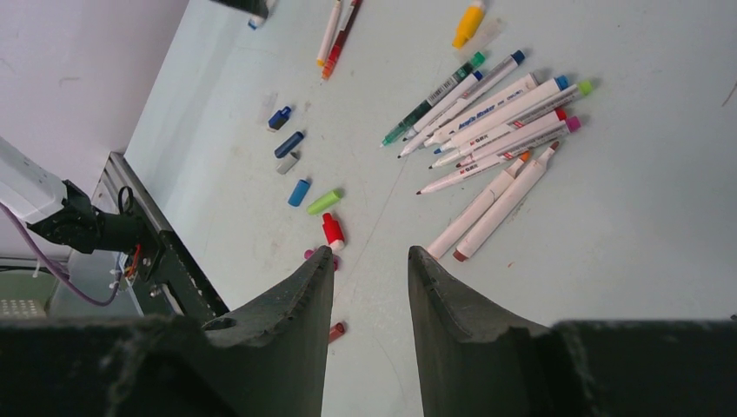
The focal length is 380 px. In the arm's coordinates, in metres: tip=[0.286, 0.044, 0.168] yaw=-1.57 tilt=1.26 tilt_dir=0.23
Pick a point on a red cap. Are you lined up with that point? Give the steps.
Red cap: pixel (333, 232)
Going straight down, the gripper lands at: (502, 284)
Error right in the image ≈ -0.155 m
Error up in the image ≈ 0.060 m
Image right, in the arm's axes = (cos(yaw), sin(yaw)) = (cos(-1.57), sin(-1.57)) = (0.001, -1.000)
Image up, in the arm's axes = (-sin(yaw), cos(yaw)) = (1.000, 0.001)
Move = error right × image right + error up × image up = -0.155 × (0.001, -1.000) + 0.060 × (1.000, 0.001) = (0.060, 0.155) m
Goal = tip + move = (0.286, 0.044) + (0.060, 0.155) = (0.346, 0.199) m
Distance to move = √(0.060² + 0.155²) = 0.166 m
Lined up (within 0.02 m)? 0.166 ≥ 0.02, so no
